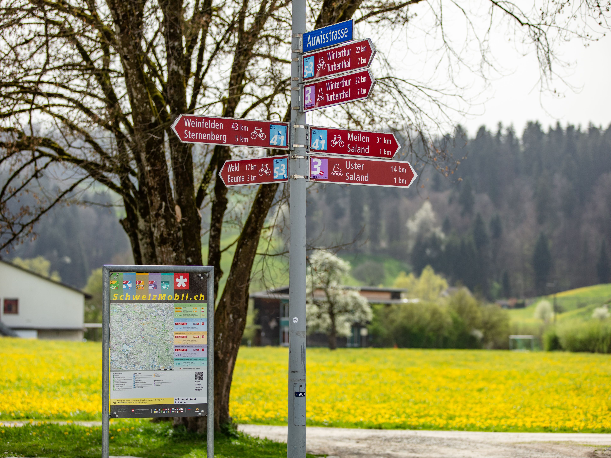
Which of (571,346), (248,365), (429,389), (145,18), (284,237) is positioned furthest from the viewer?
(571,346)

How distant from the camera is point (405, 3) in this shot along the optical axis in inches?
366

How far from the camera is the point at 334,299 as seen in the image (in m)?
58.7

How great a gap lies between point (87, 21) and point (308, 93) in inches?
204

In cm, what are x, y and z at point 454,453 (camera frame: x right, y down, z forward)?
(240, 361, 994)

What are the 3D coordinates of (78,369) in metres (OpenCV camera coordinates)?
(-8.85, 5.48, 23.80)

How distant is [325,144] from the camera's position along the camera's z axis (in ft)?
19.2

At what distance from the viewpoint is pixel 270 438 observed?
10850 millimetres

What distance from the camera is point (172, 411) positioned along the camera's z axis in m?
5.84

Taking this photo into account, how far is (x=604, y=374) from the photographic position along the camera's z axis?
1121 inches

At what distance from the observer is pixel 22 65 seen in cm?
930

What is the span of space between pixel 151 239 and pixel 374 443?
211 inches

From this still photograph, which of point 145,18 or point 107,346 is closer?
point 107,346

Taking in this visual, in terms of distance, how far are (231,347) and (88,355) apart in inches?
1015

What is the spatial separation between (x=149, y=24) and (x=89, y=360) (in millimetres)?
23204

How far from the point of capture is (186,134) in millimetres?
5727

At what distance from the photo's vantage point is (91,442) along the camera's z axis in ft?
28.0

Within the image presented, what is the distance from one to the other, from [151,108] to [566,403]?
15.8 metres

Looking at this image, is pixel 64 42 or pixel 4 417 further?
pixel 4 417

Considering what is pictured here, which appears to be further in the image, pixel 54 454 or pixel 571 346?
pixel 571 346

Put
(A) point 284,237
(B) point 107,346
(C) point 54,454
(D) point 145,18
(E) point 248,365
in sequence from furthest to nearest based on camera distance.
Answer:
1. (E) point 248,365
2. (A) point 284,237
3. (D) point 145,18
4. (C) point 54,454
5. (B) point 107,346

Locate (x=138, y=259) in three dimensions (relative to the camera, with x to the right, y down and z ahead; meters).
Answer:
(-3.15, 0.57, 11.51)

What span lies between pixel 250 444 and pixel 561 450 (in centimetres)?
477
